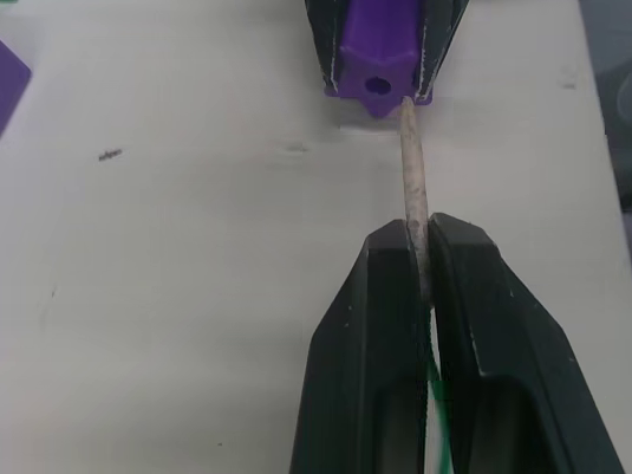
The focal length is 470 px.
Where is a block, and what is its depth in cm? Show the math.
Location: (380, 57)
Edge pixels: (342, 37), (420, 56)
Size in the image = √((420 - 342)² + (56 - 37)²) = 80 px
Physical size ≈ 2.1 cm
Distance = focal length × physical size / size in the image = 470 × 2.1 / 80 = 12.3 cm
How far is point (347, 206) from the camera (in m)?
0.138
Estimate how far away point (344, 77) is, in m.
0.129
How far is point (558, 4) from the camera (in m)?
0.179
